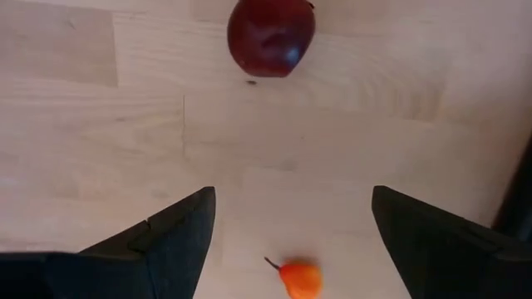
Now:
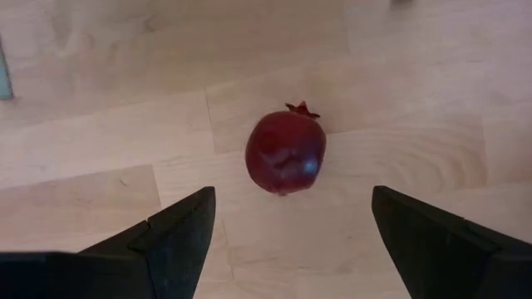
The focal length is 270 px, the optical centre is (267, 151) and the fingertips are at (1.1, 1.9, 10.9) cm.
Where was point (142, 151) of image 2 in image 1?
out of view
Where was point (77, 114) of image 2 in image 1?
out of view
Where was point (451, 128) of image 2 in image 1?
[426, 62]
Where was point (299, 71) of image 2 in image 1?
out of view
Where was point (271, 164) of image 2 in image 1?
[256, 37]
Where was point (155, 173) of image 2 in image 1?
[115, 25]
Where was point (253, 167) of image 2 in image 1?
[236, 38]
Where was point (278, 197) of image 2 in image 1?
[247, 84]
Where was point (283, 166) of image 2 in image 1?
[267, 45]
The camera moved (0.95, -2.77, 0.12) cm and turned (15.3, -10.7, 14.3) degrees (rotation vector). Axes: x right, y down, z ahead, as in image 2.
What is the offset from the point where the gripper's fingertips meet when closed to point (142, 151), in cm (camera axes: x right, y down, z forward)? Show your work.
Match in image 1: out of view, so can't triangulate
Depth by eye ≈ 20.9 cm
Right of the camera = (x − centre x) × depth ÷ focal length = (142 − 267) × 20.9 ÷ 270 = -9.7 cm
Down from the camera = (y − centre y) × depth ÷ focal length = (151 − 151) × 20.9 ÷ 270 = 0.0 cm
From the fingertips = (right, down, depth) − fingertips = (-9.7, 0.0, 20.9) − (1.1, 1.9, 10.9) = (-10.8, -1.9, 10.0) cm
Is that point where the fingertips would close? no
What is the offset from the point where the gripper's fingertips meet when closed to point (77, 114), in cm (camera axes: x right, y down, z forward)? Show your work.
Match in image 1: out of view, so can't triangulate
Depth by eye ≈ 21.8 cm
Right of the camera ≈ -15.5 cm
Down from the camera ≈ -3.0 cm
From the fingertips = (right, down, depth) − fingertips = (-15.5, -3.0, 21.8) − (1.1, 1.9, 10.9) = (-16.6, -4.9, 10.9) cm
Is that point where the fingertips would close? no
